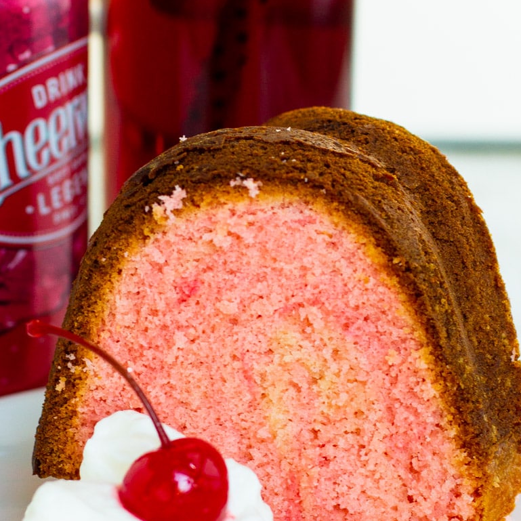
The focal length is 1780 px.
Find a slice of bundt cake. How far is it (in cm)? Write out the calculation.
Location: (310, 340)
Endpoints: (131, 181), (509, 511)
Span in the image = √((509 - 131)² + (511 - 181)²) = 502 px
True span ≈ 9.4 cm
Distance from the camera = focal length · true span / span in the image = 1780 · 9.4 / 502 = 33.3 cm
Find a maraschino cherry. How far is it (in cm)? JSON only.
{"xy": [164, 467], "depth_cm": 30.7}
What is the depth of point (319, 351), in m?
0.332
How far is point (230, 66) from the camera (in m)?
0.418
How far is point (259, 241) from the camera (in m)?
0.329
